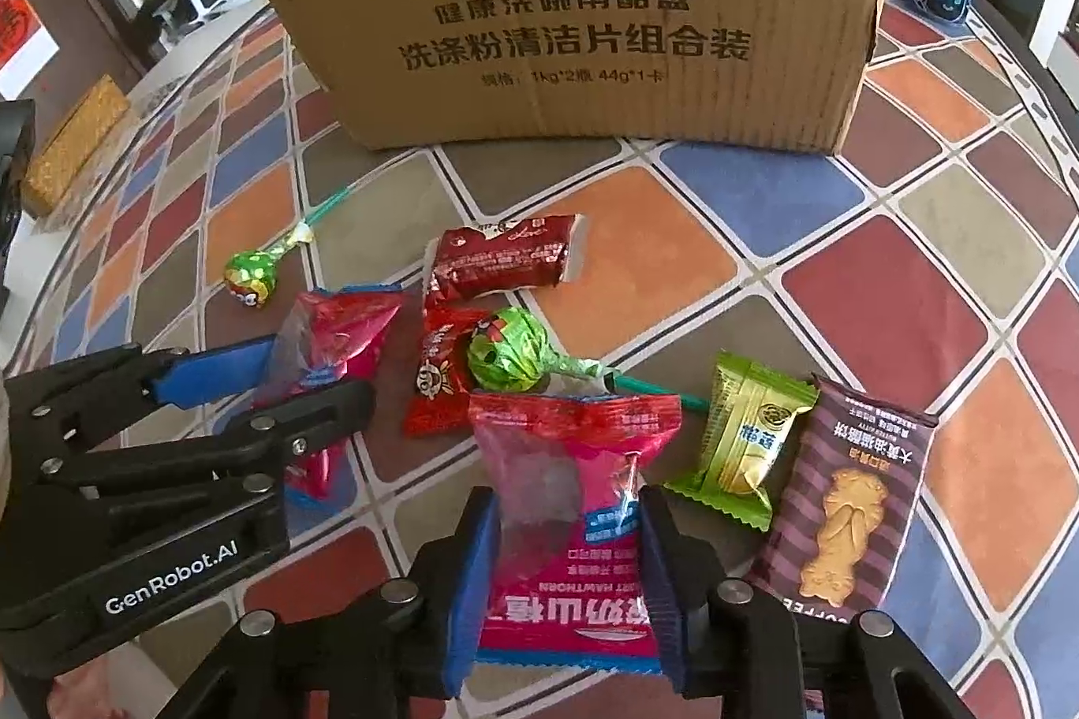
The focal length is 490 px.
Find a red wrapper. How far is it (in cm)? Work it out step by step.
Pixel: (539, 251)
Opposite edges: (497, 225), (510, 289)
Apparent size = sqrt((510 - 497)**2 + (289 - 225)**2) = 65 px
Physical size ~ 2.2 cm
Distance from the camera = focal length * physical size / apparent size = 490 * 2.2 / 65 = 16.6 cm
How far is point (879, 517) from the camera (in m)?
0.110
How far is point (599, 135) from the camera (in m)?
0.193
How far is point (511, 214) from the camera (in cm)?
18.5
